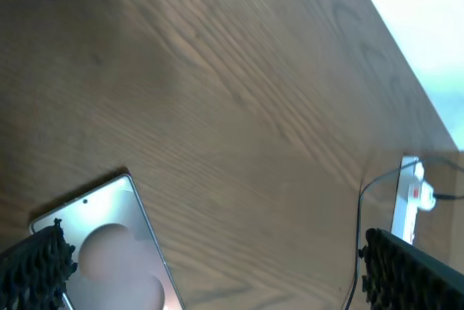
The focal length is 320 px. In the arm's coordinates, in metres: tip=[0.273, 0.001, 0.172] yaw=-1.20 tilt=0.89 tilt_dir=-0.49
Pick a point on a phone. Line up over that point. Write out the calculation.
Phone: pixel (122, 279)
Where the gripper would land: (50, 192)
Error right in the picture ≈ 0.055 m
Error up in the picture ≈ -0.074 m
Picture right, in the arm's axes = (cos(yaw), sin(yaw)) = (cos(-1.20), sin(-1.20)) = (0.362, -0.932)
Picture up, in the arm's axes = (-sin(yaw), cos(yaw)) = (0.932, 0.362)
Move = error right × picture right + error up × picture up = 0.055 × (0.362, -0.932) + (-0.074) × (0.932, 0.362) = (-0.049, -0.078) m
Goal = tip + move = (0.273, 0.001) + (-0.049, -0.078) = (0.224, -0.077) m
Length of the move = √((-0.049)² + (-0.078)²) = 0.092 m
Already lined up (within 0.02 m)? 0.092 ≥ 0.02, so no
